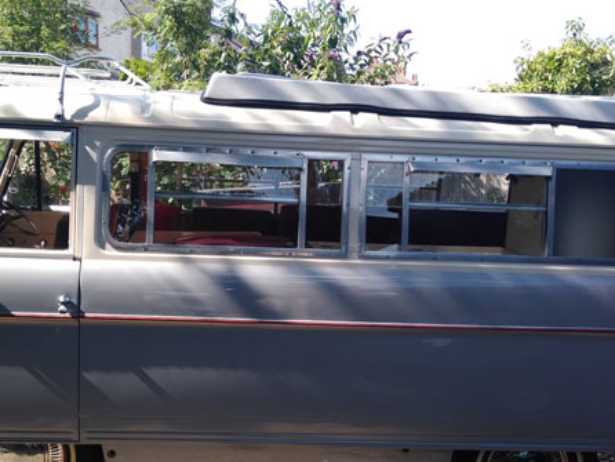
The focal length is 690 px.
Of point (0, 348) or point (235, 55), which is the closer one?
point (0, 348)

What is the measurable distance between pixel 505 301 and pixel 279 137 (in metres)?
1.44

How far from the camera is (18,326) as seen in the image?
133 inches

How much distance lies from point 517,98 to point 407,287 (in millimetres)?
1241

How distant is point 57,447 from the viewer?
368 centimetres

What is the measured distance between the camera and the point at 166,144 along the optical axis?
139 inches

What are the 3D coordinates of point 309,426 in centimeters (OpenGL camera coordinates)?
(1, -102, -358)

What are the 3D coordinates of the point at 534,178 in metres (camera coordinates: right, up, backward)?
(1.24, 0.28, -3.85)

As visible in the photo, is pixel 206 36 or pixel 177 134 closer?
pixel 177 134

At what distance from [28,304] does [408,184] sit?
6.68ft

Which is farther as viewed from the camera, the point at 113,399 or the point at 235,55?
the point at 235,55

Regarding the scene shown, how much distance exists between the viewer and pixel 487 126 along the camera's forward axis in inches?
150

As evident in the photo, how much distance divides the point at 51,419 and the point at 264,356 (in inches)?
44.9

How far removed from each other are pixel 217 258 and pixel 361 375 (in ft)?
3.15

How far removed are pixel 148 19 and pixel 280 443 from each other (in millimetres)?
5619

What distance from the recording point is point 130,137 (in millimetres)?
3524

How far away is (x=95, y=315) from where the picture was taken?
341 centimetres

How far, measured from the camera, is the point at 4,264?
3.41m

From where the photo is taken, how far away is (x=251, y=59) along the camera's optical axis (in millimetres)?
7619

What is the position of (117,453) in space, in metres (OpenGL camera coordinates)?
(-1.01, -1.19, -3.60)

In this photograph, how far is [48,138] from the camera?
11.4 ft
